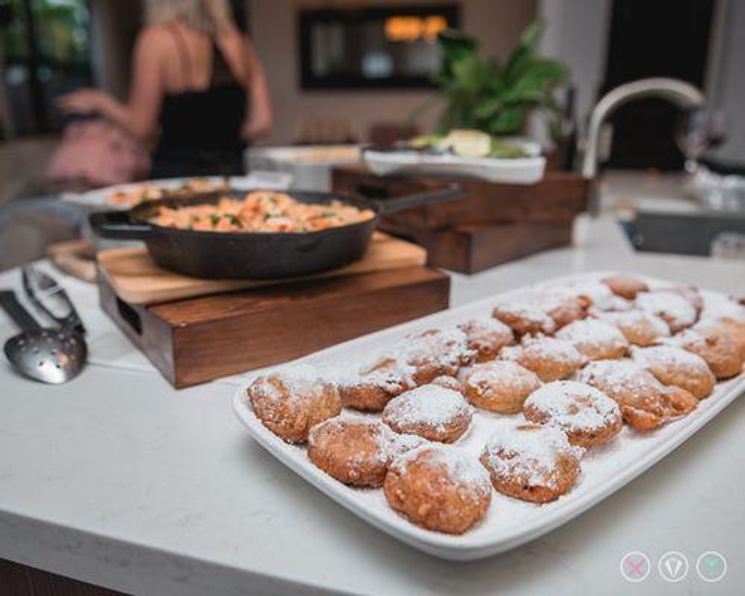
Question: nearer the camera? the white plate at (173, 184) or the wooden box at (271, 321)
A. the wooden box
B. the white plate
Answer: A

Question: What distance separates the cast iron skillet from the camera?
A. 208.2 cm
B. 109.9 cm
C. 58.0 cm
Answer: B

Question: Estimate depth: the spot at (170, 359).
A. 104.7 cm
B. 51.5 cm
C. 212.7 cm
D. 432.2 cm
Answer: A

